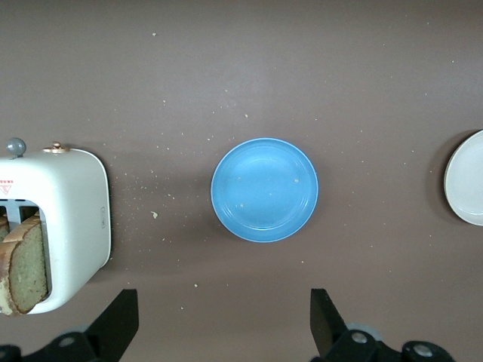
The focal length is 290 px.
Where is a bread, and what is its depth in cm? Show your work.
Pixel: (23, 258)
Opposite edges: (23, 222), (23, 313)
Apparent span = 313 - 222 = 91 px
Real span ≈ 11.2 cm
Distance = focal length · real span / apparent span = 290 · 11.2 / 91 = 35.7 cm
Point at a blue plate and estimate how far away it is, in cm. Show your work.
Pixel: (264, 182)
Opposite edges: (240, 237), (288, 142)
Apparent span = √((288 - 240)² + (237 - 142)²) = 106 px
Real span ≈ 19.7 cm
Distance = focal length · real span / apparent span = 290 · 19.7 / 106 = 53.9 cm
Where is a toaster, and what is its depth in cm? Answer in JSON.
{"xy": [57, 181], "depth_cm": 39.1}
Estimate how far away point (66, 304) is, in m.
0.583
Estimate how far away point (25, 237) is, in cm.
35.8
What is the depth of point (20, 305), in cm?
35.3
